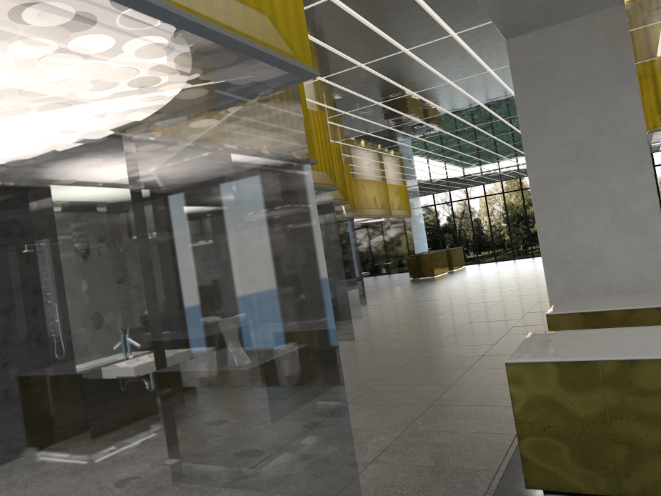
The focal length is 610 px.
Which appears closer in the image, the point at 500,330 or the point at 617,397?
the point at 617,397

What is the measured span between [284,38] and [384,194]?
30232mm

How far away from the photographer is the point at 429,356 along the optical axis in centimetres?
1277

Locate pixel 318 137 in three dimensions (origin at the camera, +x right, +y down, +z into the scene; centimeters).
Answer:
(-33, -272, 1552)

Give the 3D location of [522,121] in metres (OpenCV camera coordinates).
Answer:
(3.05, -2.08, 11.29)

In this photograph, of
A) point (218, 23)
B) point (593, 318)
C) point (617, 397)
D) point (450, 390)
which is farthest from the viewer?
point (450, 390)

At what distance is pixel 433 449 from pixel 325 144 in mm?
10127

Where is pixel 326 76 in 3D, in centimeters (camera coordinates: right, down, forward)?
(-12, -354, 1303)

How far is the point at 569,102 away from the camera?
11026 millimetres

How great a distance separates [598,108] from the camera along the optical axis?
10.9 m

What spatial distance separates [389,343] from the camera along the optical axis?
15039mm

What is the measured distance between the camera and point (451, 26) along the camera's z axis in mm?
11647

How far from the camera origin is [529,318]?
16.7 m

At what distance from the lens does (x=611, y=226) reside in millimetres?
10904

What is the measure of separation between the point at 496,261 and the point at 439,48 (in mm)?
38902

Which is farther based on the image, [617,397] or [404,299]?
[404,299]

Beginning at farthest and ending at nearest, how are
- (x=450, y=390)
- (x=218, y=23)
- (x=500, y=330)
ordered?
(x=500, y=330) > (x=450, y=390) > (x=218, y=23)

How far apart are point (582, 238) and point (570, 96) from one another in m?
2.25

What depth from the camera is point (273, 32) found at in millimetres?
5079

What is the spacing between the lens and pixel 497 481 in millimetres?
6002

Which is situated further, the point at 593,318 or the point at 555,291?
the point at 555,291

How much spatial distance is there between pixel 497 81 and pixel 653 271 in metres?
7.52

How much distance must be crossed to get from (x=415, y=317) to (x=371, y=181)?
15.0m
